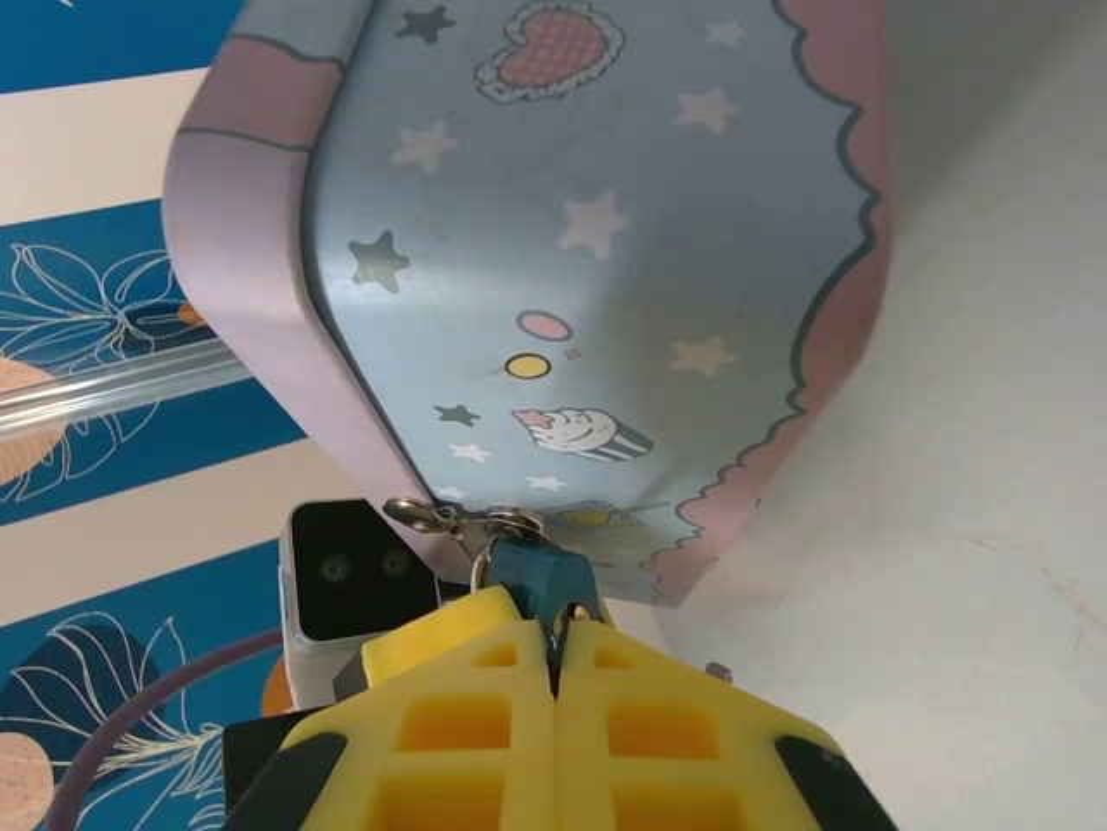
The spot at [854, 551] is 0.0 cm above the table.
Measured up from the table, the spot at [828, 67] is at 8.4 cm.
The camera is 13.4 cm above the table.
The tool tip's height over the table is 11.8 cm.
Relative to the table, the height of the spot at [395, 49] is 12.1 cm.
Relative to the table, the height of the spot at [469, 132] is 11.7 cm.
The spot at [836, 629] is 0.0 cm above the table.
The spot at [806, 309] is 9.2 cm above the table.
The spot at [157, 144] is 22.7 cm above the table.
